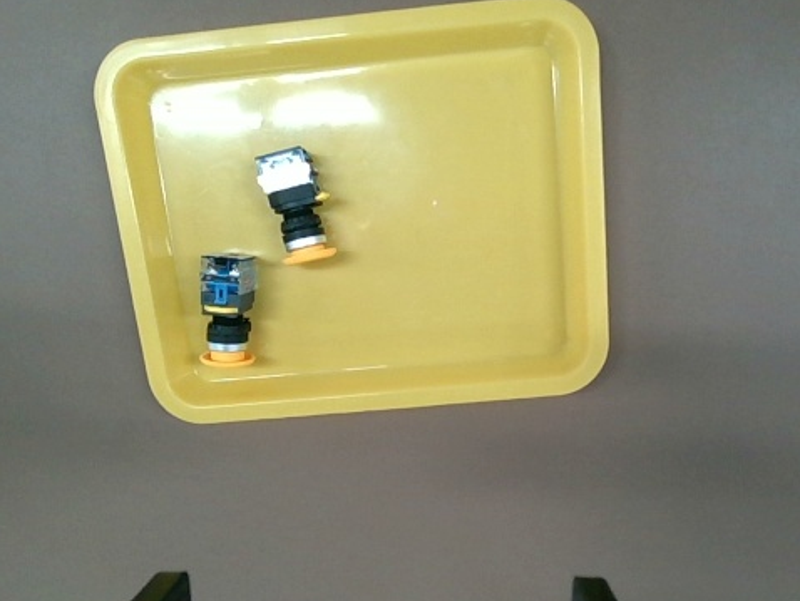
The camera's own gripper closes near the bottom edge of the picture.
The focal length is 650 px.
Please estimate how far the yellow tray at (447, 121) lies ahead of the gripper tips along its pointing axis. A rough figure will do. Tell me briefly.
Roughly 0.31 m.

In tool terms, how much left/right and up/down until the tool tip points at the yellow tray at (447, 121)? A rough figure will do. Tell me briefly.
Just 0.03 m to the right and 0.19 m up.

